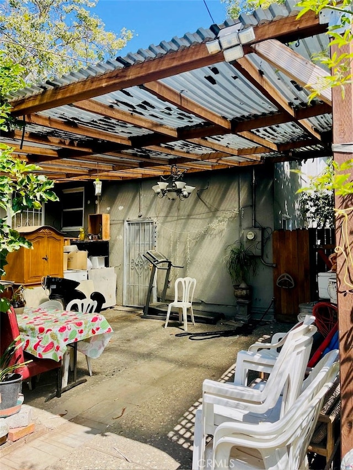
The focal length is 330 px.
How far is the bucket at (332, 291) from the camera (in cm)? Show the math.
Opposite edges: (332, 278), (332, 303)
Real size ≈ 23.9 cm
Apparent size = 303 − 278 = 25 px
Distance = focal length × real size ÷ apparent size = 330 × 23.9 ÷ 25 = 315.5 cm
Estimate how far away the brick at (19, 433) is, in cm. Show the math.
Opposite edges: (7, 436), (35, 428)
Real size ≈ 23.8 cm
Apparent size = √((35 − 7)² + (436 − 428)²) = 29 px
Distance = focal length × real size ÷ apparent size = 330 × 23.8 ÷ 29 = 270.8 cm
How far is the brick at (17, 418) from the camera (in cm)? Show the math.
Opposite edges: (8, 427), (31, 410)
Real size ≈ 24.3 cm
Apparent size = √((31 − 8)² + (427 − 410)²) = 29 px
Distance = focal length × real size ÷ apparent size = 330 × 24.3 ÷ 29 = 276.5 cm
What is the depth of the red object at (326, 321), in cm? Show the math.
Opposite edges: (324, 301), (324, 338)
Real size ≈ 35.3 cm
Apparent size = 338 − 301 = 37 px
Distance = focal length × real size ÷ apparent size = 330 × 35.3 ÷ 37 = 314.8 cm
